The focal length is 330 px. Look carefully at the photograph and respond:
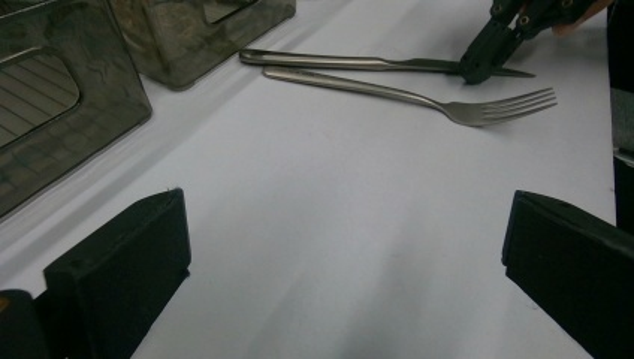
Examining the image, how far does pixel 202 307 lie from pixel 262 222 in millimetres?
47

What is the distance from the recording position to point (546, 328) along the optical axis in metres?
0.138

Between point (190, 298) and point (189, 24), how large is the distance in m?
0.163

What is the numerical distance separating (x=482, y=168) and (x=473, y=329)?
0.097 meters

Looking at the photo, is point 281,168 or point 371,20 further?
point 371,20

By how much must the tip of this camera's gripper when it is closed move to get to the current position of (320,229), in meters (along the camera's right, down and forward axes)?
(-0.008, 0.017, 0.048)

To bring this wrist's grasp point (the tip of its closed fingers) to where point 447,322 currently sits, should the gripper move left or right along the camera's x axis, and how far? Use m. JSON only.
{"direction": "right", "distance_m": 0.046}

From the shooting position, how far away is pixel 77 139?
170 mm

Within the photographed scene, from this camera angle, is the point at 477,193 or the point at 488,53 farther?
the point at 488,53

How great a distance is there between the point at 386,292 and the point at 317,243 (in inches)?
1.52

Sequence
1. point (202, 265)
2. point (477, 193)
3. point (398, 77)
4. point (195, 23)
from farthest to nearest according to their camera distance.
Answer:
point (398, 77) > point (195, 23) > point (477, 193) > point (202, 265)

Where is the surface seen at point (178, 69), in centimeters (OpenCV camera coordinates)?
(-9.1, -7.2, 21.1)

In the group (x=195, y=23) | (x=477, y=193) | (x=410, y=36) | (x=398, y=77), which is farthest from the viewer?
(x=410, y=36)

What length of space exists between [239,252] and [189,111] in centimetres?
10.9

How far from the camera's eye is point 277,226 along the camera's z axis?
16.1 cm

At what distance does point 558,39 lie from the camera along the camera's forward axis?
0.986 ft

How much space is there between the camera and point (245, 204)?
0.169 meters

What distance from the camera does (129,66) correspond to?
176mm

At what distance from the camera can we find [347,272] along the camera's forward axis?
0.488ft

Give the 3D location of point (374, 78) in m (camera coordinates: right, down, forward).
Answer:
(0.043, -0.077, 0.246)

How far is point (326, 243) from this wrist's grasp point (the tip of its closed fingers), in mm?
50

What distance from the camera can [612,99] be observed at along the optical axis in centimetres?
24.7

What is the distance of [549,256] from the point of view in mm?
75

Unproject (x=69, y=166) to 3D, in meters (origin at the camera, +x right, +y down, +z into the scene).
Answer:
(-0.133, -0.007, 0.173)

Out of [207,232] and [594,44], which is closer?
[207,232]

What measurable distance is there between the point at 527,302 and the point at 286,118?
0.534 feet

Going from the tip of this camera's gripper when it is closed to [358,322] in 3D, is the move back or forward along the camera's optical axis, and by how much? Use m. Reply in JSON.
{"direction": "forward", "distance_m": 0.022}
